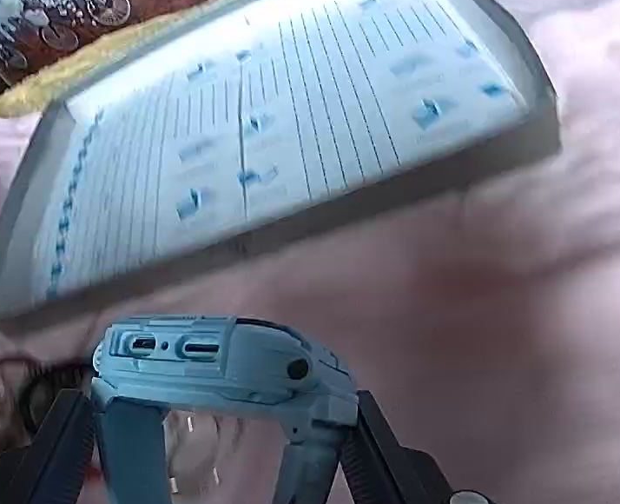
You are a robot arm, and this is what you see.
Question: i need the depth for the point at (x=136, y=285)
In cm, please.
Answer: 26.2 cm or so.

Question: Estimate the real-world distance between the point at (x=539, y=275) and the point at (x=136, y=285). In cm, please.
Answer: About 19.0 cm apart.

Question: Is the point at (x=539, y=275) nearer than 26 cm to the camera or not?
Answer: yes

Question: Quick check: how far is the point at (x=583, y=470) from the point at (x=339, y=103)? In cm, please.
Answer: Best guess: 23.3 cm.

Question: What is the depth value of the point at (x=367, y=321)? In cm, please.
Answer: The point at (x=367, y=321) sits about 20.9 cm away.

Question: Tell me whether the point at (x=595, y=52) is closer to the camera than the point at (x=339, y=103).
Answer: yes

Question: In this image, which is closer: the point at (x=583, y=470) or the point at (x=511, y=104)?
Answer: Closer: the point at (x=583, y=470)

